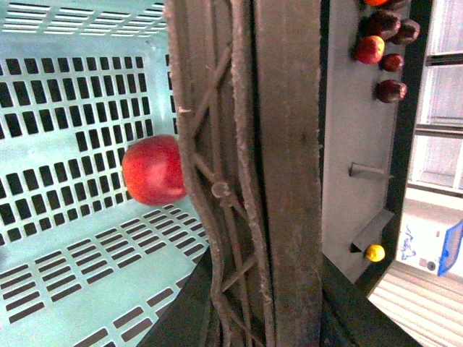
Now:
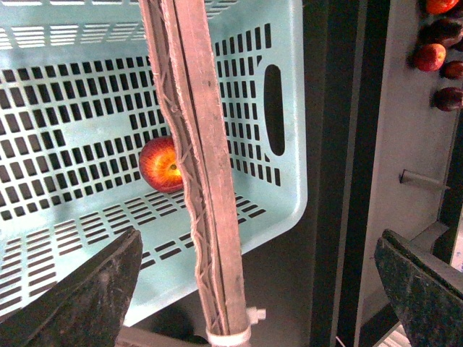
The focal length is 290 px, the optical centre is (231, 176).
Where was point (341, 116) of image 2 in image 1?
hidden
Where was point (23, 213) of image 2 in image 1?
out of view
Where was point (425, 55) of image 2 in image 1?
[365, 47]
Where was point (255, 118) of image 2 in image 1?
hidden
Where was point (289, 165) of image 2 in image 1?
hidden
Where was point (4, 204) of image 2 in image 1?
out of view
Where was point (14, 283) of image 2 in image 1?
out of view
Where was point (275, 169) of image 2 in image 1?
hidden
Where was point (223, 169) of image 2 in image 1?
moved
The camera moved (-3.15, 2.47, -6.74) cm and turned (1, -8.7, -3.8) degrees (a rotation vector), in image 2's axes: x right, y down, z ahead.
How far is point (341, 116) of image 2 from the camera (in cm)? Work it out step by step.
Match in image 1: hidden, so can't triangulate
Depth: about 60.9 cm
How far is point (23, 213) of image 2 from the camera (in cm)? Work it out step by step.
Match in image 1: out of view, so can't triangulate
Depth: about 35.3 cm
